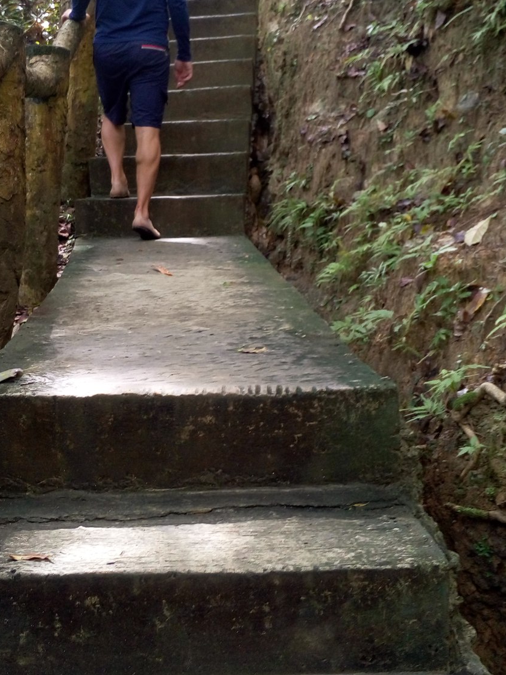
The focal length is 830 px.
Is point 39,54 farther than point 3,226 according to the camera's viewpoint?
Yes

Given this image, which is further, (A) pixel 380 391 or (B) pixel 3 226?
(B) pixel 3 226

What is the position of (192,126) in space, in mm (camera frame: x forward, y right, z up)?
(5512, -409, 1420)

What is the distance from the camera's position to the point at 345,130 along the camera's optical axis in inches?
172

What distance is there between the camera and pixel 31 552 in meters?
1.82

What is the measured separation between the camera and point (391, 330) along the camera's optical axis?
314 cm

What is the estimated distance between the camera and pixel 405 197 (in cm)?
352

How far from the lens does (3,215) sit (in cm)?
289

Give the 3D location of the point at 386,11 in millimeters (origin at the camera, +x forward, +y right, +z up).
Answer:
(4420, 705, 1736)

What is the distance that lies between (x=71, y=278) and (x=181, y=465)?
1692mm

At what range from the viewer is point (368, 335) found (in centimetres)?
322

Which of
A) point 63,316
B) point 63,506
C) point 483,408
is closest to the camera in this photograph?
point 63,506

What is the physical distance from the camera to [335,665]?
1.81 meters

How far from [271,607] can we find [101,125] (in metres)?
3.82

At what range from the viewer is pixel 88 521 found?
199 centimetres

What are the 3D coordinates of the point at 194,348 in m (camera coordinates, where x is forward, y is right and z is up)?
(2.59, -0.19, -0.03)

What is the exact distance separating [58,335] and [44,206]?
55.6 inches

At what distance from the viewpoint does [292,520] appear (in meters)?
2.01

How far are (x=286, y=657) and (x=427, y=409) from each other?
3.49 ft

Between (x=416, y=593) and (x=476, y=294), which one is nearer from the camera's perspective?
(x=416, y=593)

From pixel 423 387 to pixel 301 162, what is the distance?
2312 millimetres

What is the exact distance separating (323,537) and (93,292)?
1.79 metres

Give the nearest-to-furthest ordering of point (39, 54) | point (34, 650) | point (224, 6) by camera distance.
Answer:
1. point (34, 650)
2. point (39, 54)
3. point (224, 6)
